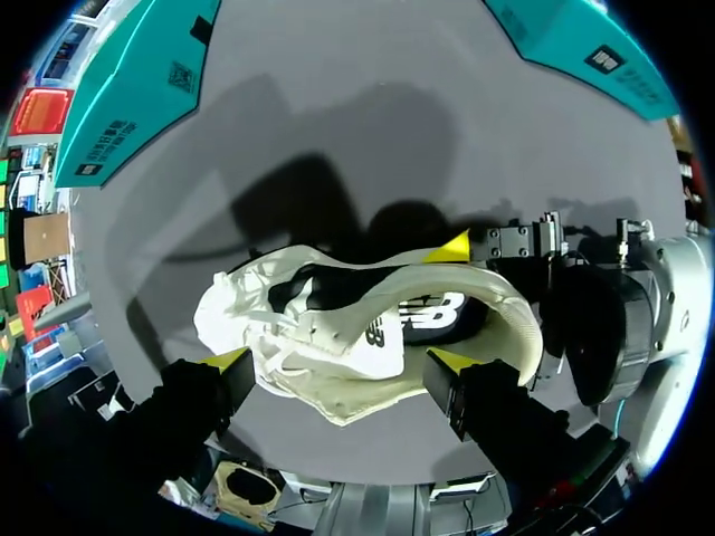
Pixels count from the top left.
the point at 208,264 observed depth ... 24cm
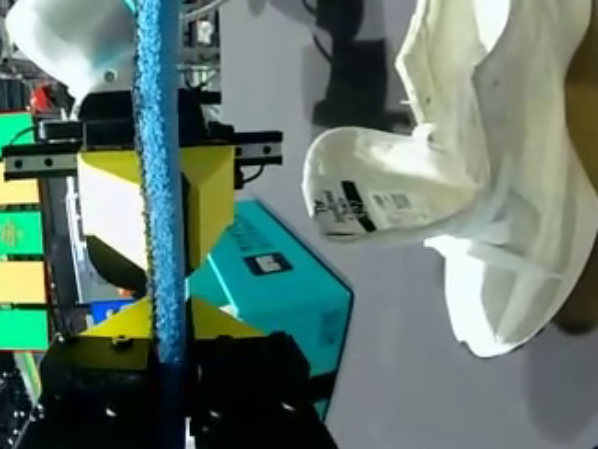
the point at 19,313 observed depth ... 580cm
